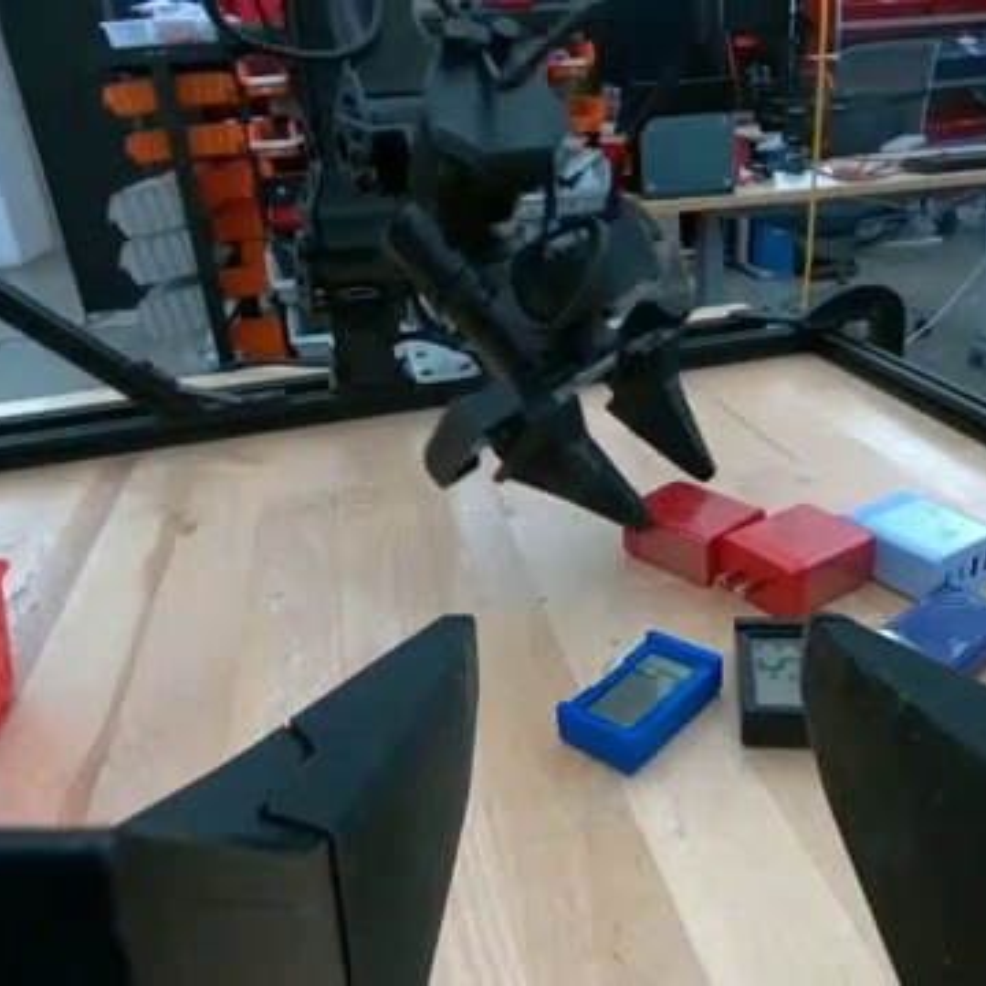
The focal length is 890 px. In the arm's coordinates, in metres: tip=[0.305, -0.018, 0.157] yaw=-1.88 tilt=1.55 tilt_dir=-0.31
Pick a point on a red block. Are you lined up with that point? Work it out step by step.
Red block: at (697, 516)
Spot straight below the gripper: below the picture
Error right in the picture ≈ 0.049 m
Error up in the picture ≈ 0.304 m
Picture right, in the arm's axes = (cos(yaw), sin(yaw)) = (cos(-1.88), sin(-1.88)) = (-0.304, -0.953)
Picture up, in the arm's axes = (-sin(yaw), cos(yaw)) = (0.953, -0.304)
Move = error right · picture right + error up · picture up = 0.049 · (-0.304, -0.953) + 0.304 · (0.953, -0.304) = (0.275, -0.139) m
Target = tip + move = (0.305, -0.018) + (0.275, -0.139) = (0.580, -0.157) m
Length of the move = √(0.275² + (-0.139)²) = 0.308 m
Lined up (within 0.02 m)? 0.308 ≥ 0.02, so no
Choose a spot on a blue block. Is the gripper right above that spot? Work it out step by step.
Blue block: at (940, 549)
Spot straight below the gripper: below the picture
Error right in the picture ≈ 0.146 m
Error up in the picture ≈ 0.252 m
Picture right, in the arm's axes = (cos(yaw), sin(yaw)) = (cos(-1.88), sin(-1.88)) = (-0.304, -0.953)
Picture up, in the arm's axes = (-sin(yaw), cos(yaw)) = (0.953, -0.304)
Move = error right · picture right + error up · picture up = 0.146 · (-0.304, -0.953) + 0.252 · (0.953, -0.304) = (0.196, -0.216) m
Target = tip + move = (0.305, -0.018) + (0.196, -0.216) = (0.501, -0.234) m
Length of the move = √(0.196² + (-0.216)²) = 0.292 m
Lined up (within 0.02 m)? 0.292 ≥ 0.02, so no
